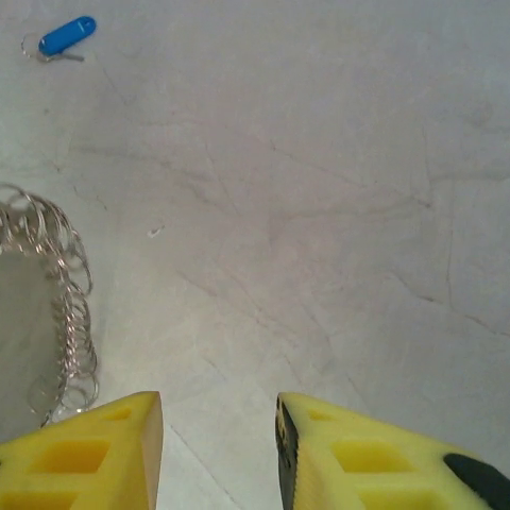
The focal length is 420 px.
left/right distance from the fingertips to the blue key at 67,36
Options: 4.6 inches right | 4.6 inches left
4.6 inches left
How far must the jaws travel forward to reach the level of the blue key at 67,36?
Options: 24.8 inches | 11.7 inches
11.7 inches
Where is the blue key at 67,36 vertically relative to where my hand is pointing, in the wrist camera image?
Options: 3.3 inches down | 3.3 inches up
3.3 inches up
